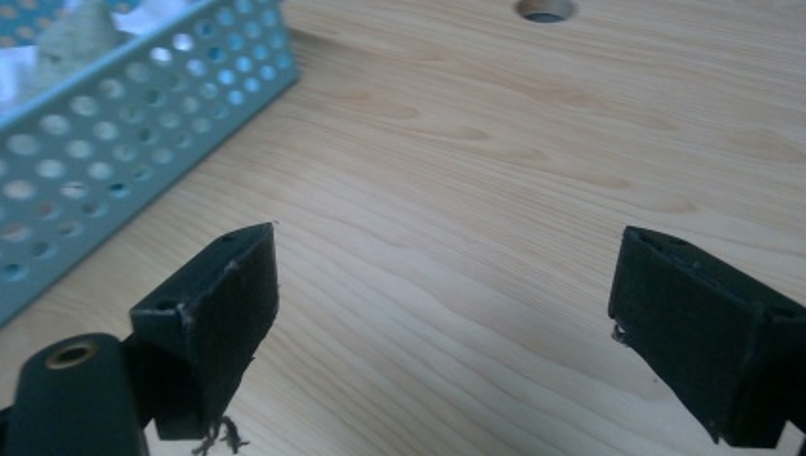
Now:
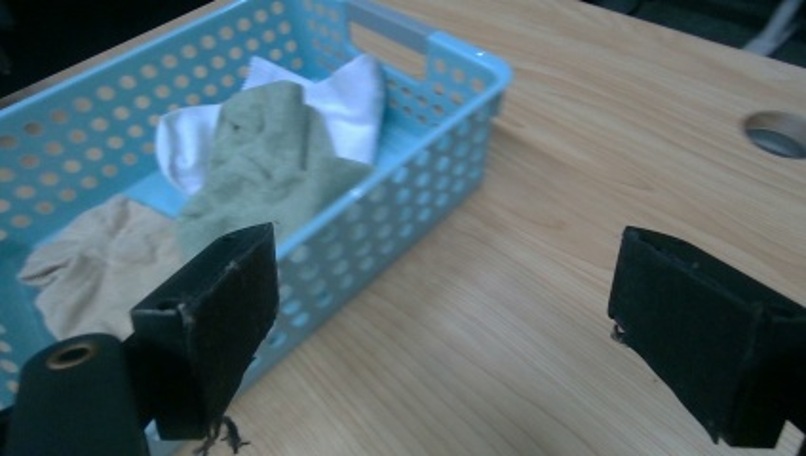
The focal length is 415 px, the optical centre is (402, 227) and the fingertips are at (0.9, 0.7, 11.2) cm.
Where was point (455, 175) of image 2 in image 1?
[258, 59]
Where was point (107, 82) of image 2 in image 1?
out of view
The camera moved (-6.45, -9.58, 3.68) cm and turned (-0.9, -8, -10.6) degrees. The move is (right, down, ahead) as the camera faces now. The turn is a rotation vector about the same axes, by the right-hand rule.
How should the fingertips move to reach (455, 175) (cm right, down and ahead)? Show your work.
In image 1: (258, 59)
Lens distortion: small
Without the rotation = (258, 59) rotated by (0.9, 8, 10.6) degrees = (352, 39)
Shift in y = 39 - 175 = -136 px
Pixels from centre = 39 - 227 = -188 px
Depth = (focal length · move down - pixels from centre · move ahead) / shift = (415 · (-9.58) - (-188) · 3.68) / (-136) = (-3975.7 - (-691.84)) / (-136) = -3283.86 / (-136) = 24.1 cm
Right of the camera = (x - centre x) · depth / focal length = (455 - 402) · 24.1 / 415 = 3.1 cm
Down from the camera = (y - centre y) · depth / focal length = (175 - 227) · 24.1 / 415 = -3.0 cm
From the fingertips = (right, down, depth) - fingertips = (3.1, -3.0, 24.1) - (0.9, 0.7, 11.2) = (2.2, -3.7, 12.9) cm
Between the fingers? no
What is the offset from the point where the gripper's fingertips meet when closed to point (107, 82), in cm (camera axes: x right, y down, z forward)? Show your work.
In image 1: out of view, so can't triangulate
Depth ≈ 26.3 cm
Right of the camera ≈ -18.9 cm
Down from the camera ≈ -9.3 cm
From the fingertips = (right, down, depth) - fingertips = (-18.9, -9.3, 26.3) - (0.9, 0.7, 11.2) = (-19.8, -10.0, 15.1) cm
Between the fingers? no
